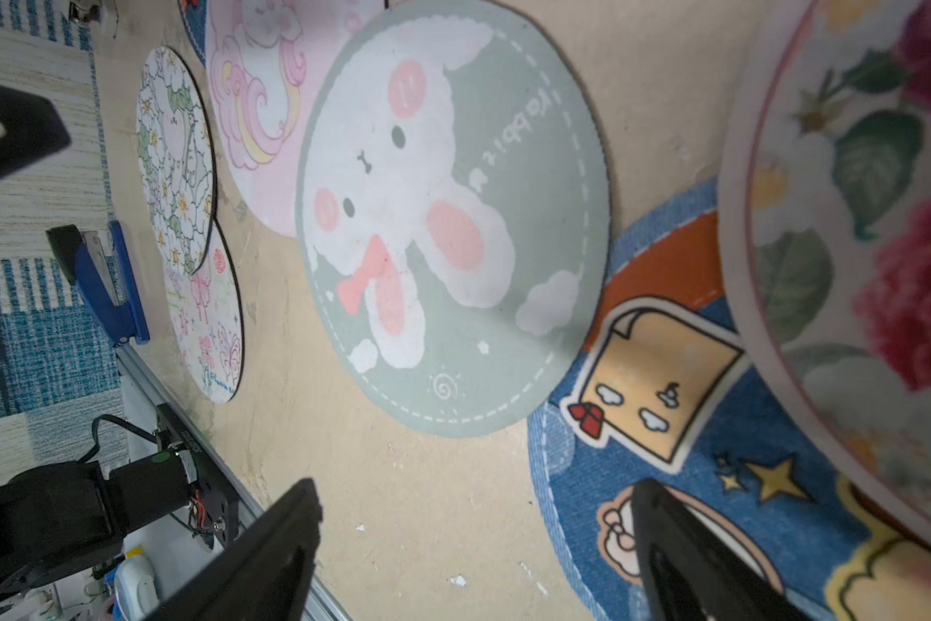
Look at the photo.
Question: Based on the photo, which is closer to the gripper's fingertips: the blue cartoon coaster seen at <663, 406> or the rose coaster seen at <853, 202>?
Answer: blue cartoon coaster

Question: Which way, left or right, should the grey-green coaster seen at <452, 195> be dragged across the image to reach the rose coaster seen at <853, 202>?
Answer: right

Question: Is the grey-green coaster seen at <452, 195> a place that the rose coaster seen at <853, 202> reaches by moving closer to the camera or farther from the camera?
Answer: farther

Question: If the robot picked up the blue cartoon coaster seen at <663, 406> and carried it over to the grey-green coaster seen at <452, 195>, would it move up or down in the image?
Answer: up

